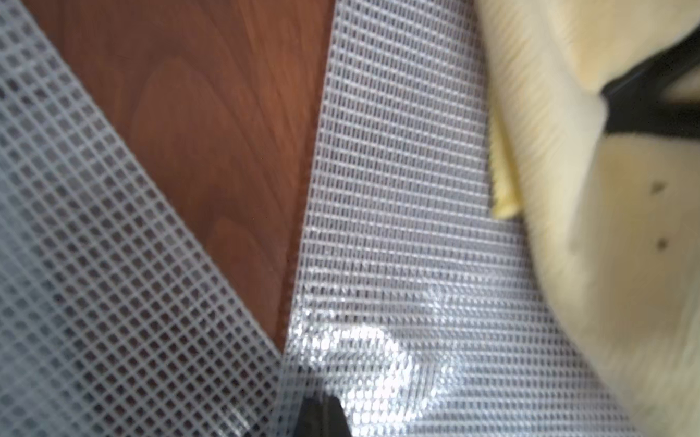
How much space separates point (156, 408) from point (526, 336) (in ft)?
0.37

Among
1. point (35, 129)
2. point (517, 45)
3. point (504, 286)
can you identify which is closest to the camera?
point (35, 129)

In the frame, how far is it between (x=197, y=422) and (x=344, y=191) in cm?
6.7

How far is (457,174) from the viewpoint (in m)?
0.11

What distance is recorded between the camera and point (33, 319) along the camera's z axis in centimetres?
7.2

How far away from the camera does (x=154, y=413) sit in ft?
0.28

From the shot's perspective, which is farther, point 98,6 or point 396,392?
point 396,392

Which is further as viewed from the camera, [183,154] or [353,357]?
[353,357]

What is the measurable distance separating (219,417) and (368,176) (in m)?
0.07

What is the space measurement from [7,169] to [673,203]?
16.2cm

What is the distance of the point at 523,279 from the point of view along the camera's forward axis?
0.12 meters

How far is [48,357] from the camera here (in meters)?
0.07

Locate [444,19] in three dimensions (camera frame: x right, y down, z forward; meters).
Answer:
(0.027, -0.054, 0.101)

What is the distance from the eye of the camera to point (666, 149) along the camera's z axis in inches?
4.05

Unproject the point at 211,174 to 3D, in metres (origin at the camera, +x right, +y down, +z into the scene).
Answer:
(-0.035, -0.010, 0.084)

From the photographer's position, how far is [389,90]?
97 millimetres

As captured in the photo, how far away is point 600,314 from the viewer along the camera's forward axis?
0.11 metres
